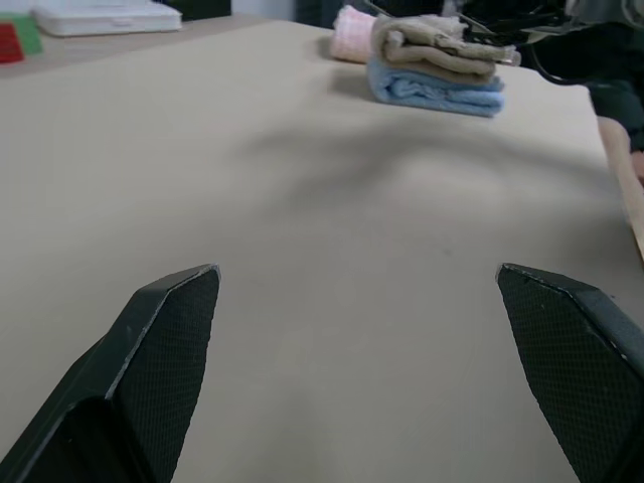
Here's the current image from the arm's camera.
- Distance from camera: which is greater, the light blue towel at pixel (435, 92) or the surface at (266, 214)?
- That's the light blue towel at pixel (435, 92).
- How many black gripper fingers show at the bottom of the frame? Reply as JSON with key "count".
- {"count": 2}
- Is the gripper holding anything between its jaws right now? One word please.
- No
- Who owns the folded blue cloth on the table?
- Can't tell from the photo.
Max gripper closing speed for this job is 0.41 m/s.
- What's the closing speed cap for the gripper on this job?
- 0.41 m/s
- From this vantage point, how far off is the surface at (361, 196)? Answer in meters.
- I'd estimate 0.277 m.
